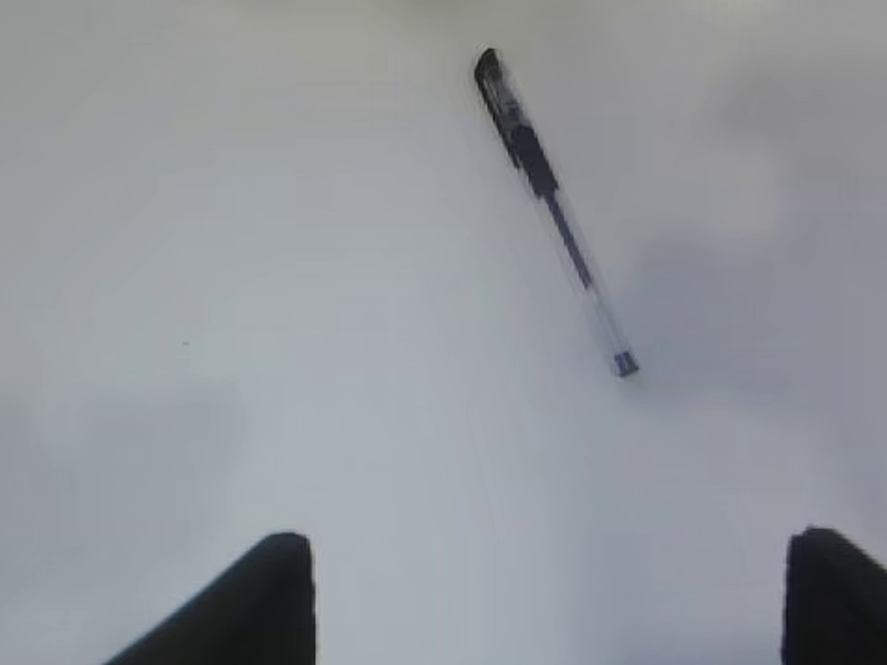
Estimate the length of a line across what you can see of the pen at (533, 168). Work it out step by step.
Real size ≈ 15.0 cm
Endpoints: (480, 57), (634, 375)
Apparent size = √((634 - 480)² + (375 - 57)²) = 353 px
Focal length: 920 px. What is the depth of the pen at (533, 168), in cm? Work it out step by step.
Distance = focal length · real size / apparent size = 920 · 15.0 / 353 = 39.1 cm
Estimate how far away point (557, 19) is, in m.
0.402
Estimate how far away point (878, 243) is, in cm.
38.7
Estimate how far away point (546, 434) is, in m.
0.364
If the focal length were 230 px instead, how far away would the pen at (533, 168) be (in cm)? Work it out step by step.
Distance = focal length · real size / apparent size = 230 · 15.0 / 353 = 9.8 cm
